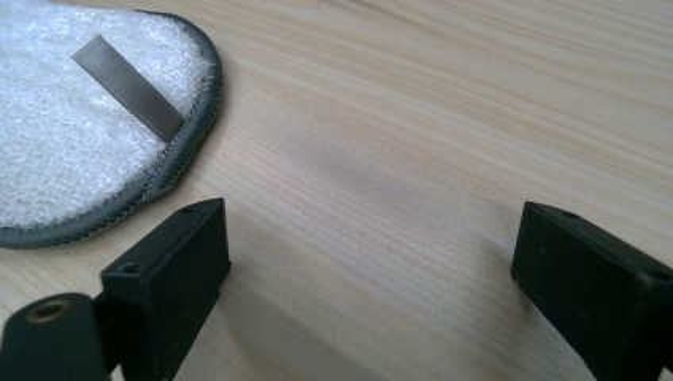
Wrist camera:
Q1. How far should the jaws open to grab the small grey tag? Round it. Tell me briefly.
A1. Probably around 1 cm.

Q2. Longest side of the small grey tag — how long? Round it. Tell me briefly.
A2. I'd say 4 cm.

